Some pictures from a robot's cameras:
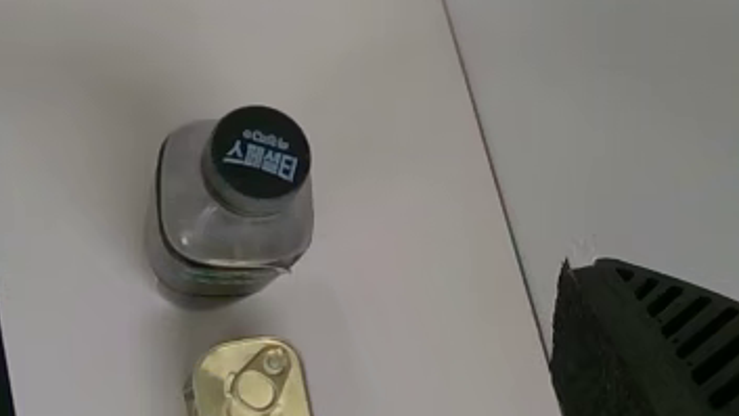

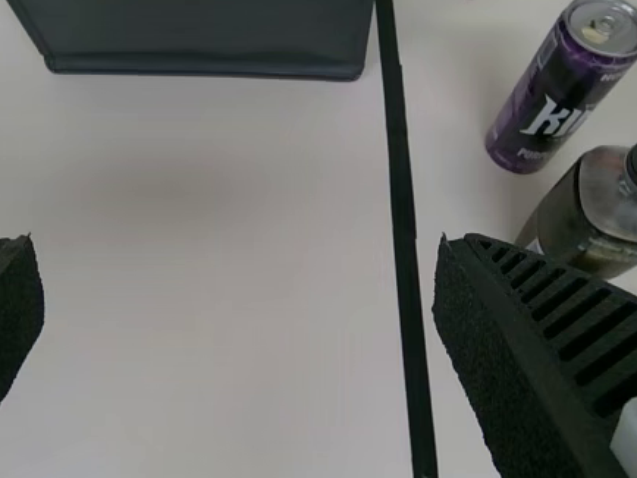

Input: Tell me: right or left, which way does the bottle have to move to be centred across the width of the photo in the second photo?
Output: Left
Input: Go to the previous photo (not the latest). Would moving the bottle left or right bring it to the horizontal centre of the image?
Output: Right
